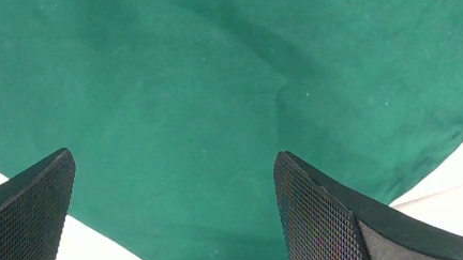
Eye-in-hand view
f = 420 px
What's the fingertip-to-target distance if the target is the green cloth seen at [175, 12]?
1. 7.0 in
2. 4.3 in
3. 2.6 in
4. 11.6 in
2.
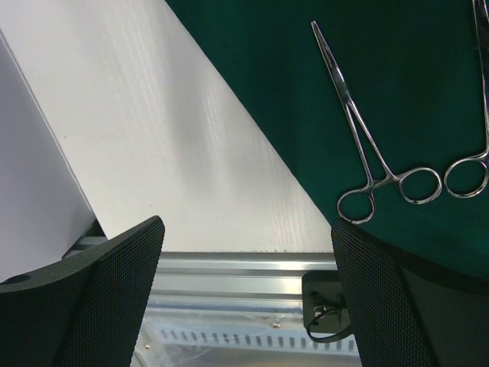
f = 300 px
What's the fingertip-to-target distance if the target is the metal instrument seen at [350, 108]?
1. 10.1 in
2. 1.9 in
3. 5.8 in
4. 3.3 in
4.
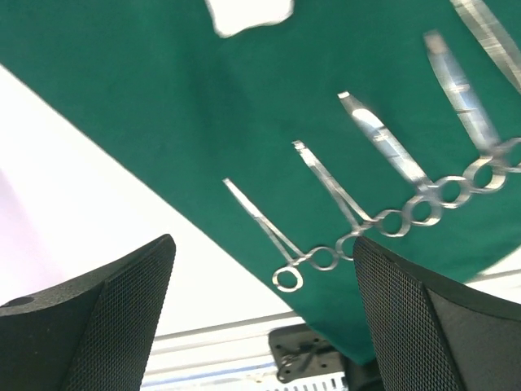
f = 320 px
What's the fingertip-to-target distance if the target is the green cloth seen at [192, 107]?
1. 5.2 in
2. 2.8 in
1.
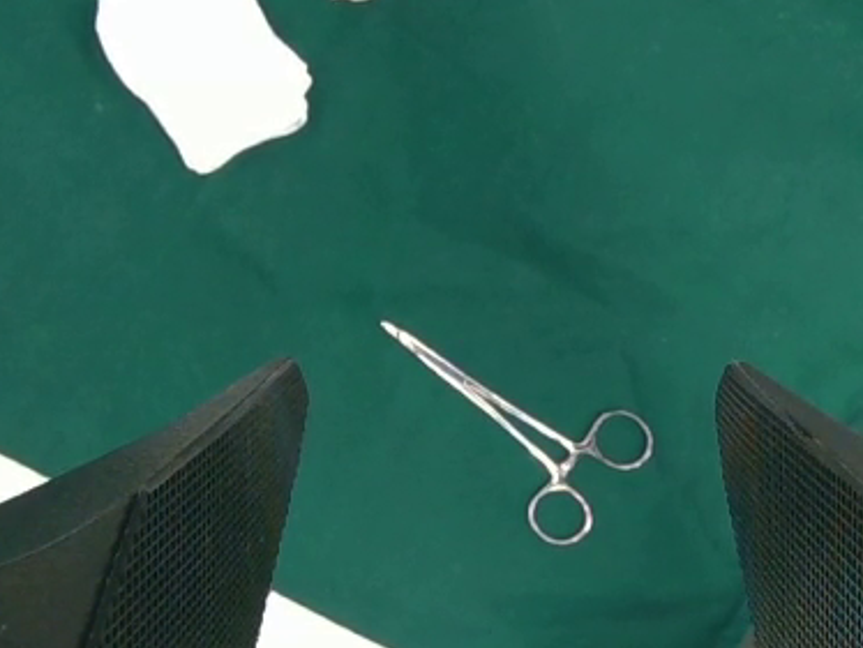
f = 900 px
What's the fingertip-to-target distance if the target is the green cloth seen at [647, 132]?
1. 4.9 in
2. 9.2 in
2.
